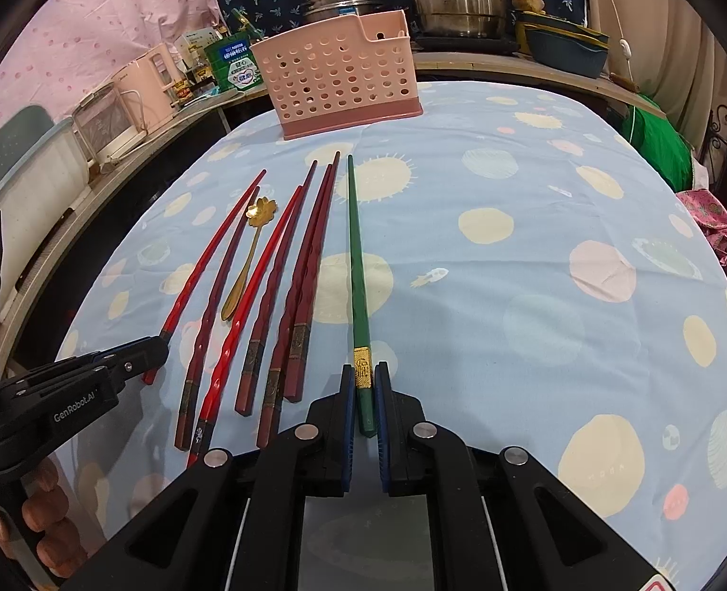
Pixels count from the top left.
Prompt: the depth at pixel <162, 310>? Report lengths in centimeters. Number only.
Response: 19

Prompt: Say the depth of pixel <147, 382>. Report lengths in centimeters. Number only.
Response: 15

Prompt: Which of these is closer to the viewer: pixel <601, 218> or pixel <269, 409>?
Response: pixel <269, 409>

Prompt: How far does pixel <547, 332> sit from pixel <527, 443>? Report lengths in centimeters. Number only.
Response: 5

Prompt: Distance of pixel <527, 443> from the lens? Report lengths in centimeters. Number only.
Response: 9

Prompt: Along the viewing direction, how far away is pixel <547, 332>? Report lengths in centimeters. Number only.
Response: 12

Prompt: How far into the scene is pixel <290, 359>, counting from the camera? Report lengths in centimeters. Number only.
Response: 14

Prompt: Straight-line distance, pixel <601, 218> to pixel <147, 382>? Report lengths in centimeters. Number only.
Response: 33

